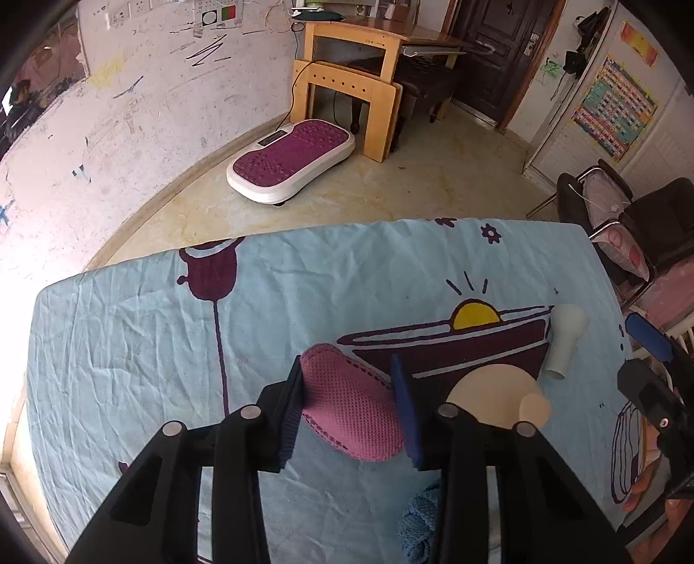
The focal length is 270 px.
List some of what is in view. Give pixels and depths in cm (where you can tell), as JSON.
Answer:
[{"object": "dark chair", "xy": [629, 217]}, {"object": "light blue cloth-covered table", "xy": [130, 356], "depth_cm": 11.4}, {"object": "wooden desk", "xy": [356, 83], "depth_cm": 100.1}, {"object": "purple vibration plate", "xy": [291, 161], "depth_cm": 108.7}, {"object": "cream round disc", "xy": [490, 399], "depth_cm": 11.8}, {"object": "blue knitted cloth", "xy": [419, 525]}]

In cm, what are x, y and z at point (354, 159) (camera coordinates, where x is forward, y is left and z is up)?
(131.2, -3.3, 73.7)

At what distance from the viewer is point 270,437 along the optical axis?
0.229ft

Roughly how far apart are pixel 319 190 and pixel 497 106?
2024 mm

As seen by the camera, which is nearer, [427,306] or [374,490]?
[374,490]

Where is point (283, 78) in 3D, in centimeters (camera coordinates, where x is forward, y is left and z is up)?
(109.5, 36.9, 122.6)

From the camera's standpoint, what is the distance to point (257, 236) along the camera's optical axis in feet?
0.513

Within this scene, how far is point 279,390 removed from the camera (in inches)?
3.57

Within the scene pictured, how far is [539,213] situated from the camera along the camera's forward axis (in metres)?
1.347

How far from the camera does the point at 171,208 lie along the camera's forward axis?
1.058 m

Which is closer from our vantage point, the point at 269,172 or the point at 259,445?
the point at 259,445

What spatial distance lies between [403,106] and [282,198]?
0.779 metres

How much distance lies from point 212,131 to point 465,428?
1.481 metres

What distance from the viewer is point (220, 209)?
42.47 inches

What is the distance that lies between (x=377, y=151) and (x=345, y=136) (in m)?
0.186

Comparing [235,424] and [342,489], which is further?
[342,489]

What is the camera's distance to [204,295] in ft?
0.447

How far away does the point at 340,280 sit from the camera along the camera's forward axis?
0.151 m
